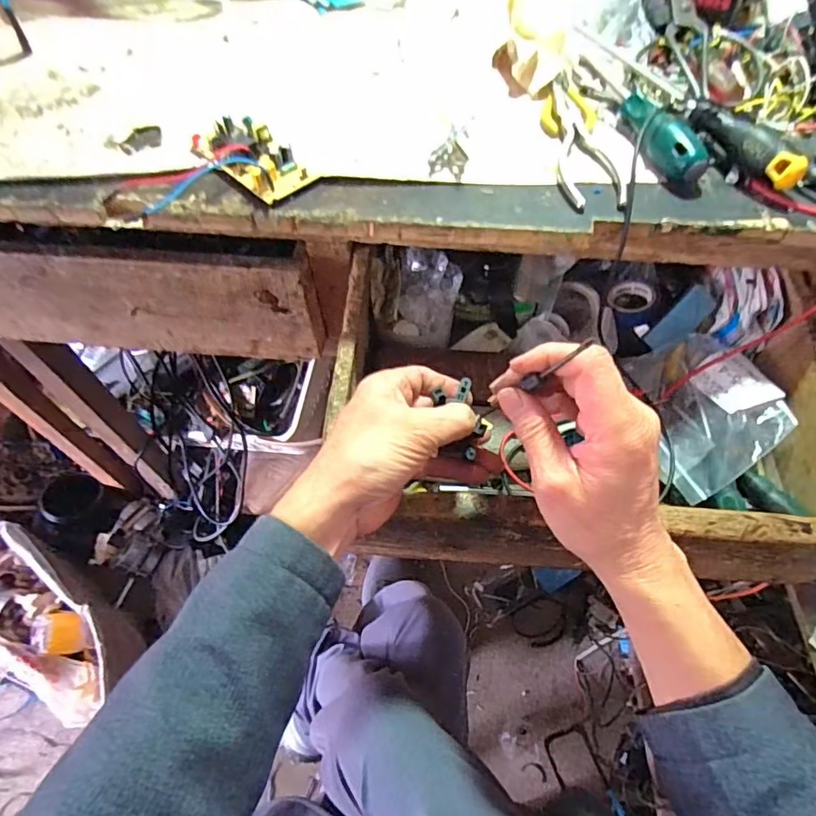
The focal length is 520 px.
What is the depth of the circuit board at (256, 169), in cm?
39.3
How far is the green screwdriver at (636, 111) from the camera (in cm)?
41.4
